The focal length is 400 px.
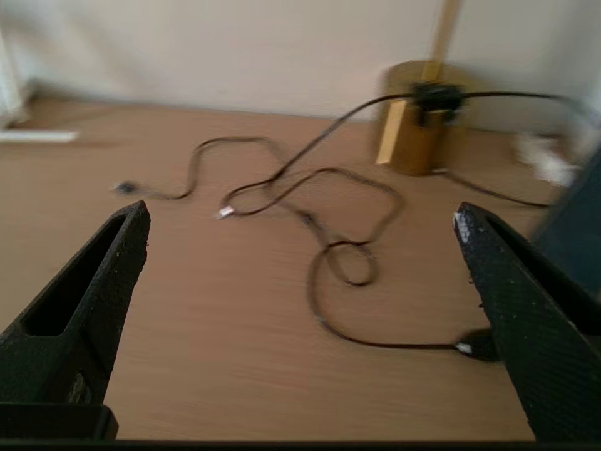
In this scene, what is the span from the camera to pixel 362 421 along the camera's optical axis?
36.0 cm

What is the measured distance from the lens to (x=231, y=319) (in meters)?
0.413

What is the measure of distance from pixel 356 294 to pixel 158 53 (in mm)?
441

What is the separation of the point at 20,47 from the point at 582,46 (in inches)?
30.58

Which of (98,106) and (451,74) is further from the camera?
(98,106)

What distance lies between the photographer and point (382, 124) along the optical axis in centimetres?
53.5

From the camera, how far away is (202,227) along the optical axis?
48.8 cm

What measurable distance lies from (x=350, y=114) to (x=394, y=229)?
21.7 centimetres

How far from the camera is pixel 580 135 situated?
59.3 centimetres

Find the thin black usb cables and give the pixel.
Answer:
[338, 244]

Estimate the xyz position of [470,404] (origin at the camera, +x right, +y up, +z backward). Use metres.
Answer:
(0.152, -0.162, -0.377)

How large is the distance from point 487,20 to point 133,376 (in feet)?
1.862

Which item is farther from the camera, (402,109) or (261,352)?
(402,109)

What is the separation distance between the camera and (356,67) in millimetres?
570

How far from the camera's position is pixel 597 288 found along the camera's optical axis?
14.21 inches

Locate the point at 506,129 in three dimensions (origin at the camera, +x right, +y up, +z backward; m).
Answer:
(0.303, 0.142, -0.626)

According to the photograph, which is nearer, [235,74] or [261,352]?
[261,352]

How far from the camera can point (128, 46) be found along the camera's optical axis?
57.2cm
